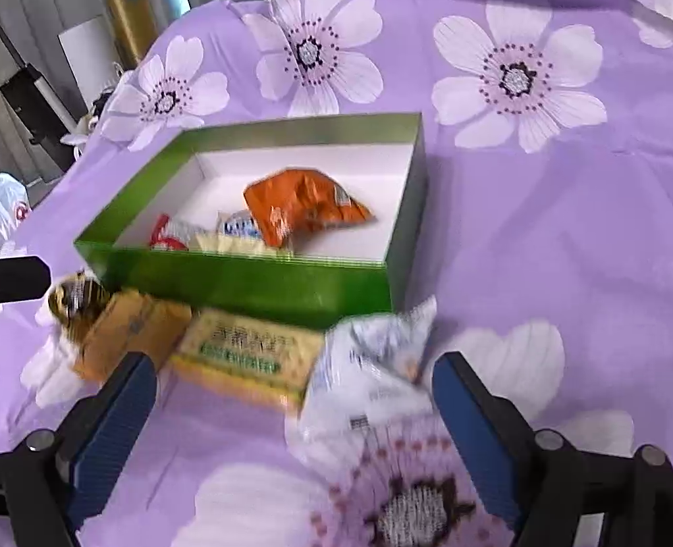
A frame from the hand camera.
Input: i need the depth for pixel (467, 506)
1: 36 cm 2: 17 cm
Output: 2: 17 cm
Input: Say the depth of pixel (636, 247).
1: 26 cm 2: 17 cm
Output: 1: 26 cm
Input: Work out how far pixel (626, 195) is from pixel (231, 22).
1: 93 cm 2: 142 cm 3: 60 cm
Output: 3: 60 cm
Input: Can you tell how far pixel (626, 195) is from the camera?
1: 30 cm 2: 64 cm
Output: 1: 30 cm
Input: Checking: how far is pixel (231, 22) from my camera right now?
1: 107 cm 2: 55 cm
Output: 2: 55 cm
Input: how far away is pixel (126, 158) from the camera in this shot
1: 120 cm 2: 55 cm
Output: 2: 55 cm
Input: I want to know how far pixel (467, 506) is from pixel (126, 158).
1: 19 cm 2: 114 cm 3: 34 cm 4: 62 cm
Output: 4: 62 cm
